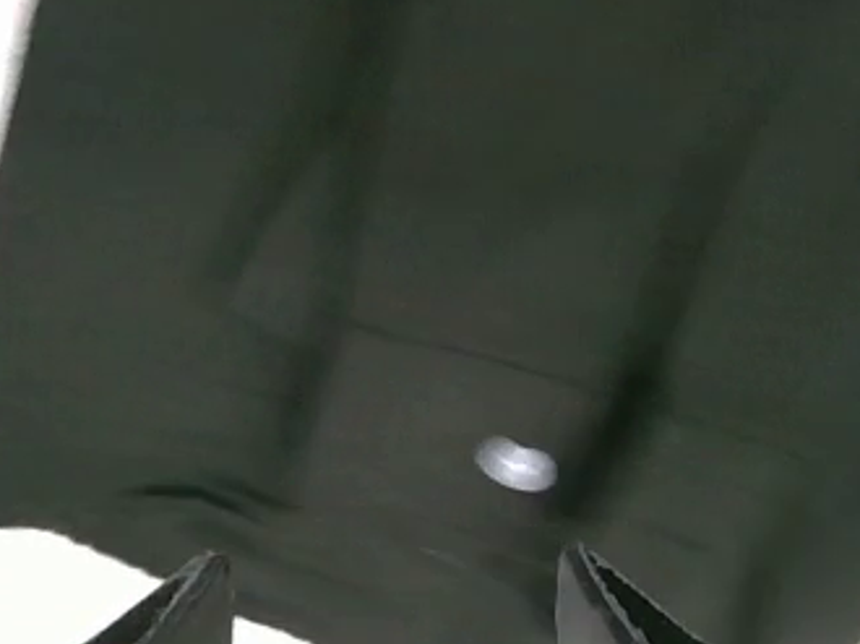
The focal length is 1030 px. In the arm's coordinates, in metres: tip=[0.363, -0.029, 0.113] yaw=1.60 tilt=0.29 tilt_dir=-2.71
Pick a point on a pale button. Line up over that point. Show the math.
Pale button: at (519, 468)
Spot straight below the gripper: (445, 277)
Error right in the image: about 0.020 m
Error up in the image: about -0.051 m
Image right, in the arm's axes = (cos(yaw), sin(yaw)) = (cos(1.60), sin(1.60)) = (-0.029, 1.000)
Image up, in the arm's axes = (-sin(yaw), cos(yaw)) = (-1.000, -0.029)
Move = error right * image right + error up * image up = 0.020 * (-0.029, 1.000) + (-0.051) * (-1.000, -0.029) = (0.050, 0.021) m
New position = tip + move = (0.363, -0.029) + (0.050, 0.021) = (0.413, -0.008) m
Distance to move = sqrt(0.050^2 + 0.021^2) = 0.054 m
Already lined up (within 0.02 m)? 0.054 >= 0.02, so no
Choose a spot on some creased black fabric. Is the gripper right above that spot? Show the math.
Creased black fabric: at (749, 168)
Spot straight below the gripper: (445, 277)
Error right in the image: about 0.062 m
Error up in the image: about 0.027 m
Image right, in the arm's axes = (cos(yaw), sin(yaw)) = (cos(1.60), sin(1.60)) = (-0.029, 1.000)
Image up, in the arm's axes = (-sin(yaw), cos(yaw)) = (-1.000, -0.029)
Move = error right * image right + error up * image up = 0.062 * (-0.029, 1.000) + 0.027 * (-1.000, -0.029) = (-0.029, 0.061) m
New position = tip + move = (0.363, -0.029) + (-0.029, 0.061) = (0.334, 0.032) m
Distance to move = sqrt((-0.029)^2 + 0.061^2) = 0.068 m
Lined up (within 0.02 m)? 0.068 >= 0.02, so no
